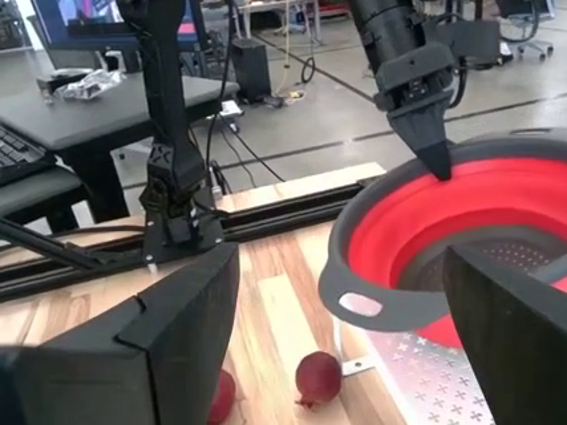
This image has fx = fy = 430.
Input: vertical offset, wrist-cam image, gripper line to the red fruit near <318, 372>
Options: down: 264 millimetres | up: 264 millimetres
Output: down: 264 millimetres
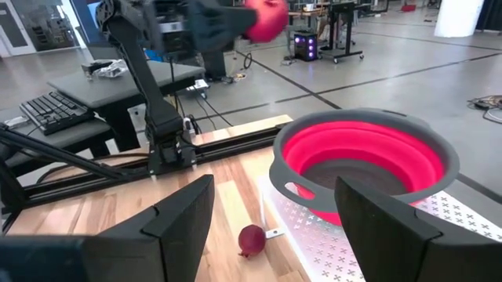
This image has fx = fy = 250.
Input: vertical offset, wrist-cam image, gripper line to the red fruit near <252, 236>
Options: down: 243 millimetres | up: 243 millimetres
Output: down: 243 millimetres
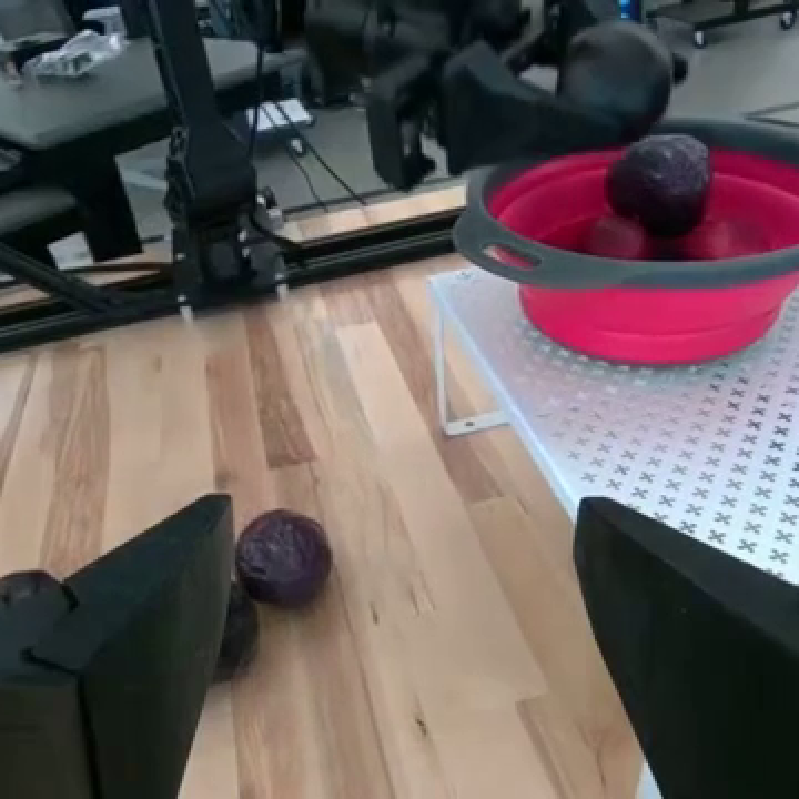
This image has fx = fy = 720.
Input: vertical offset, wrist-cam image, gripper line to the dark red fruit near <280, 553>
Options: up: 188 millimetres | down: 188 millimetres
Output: down: 188 millimetres
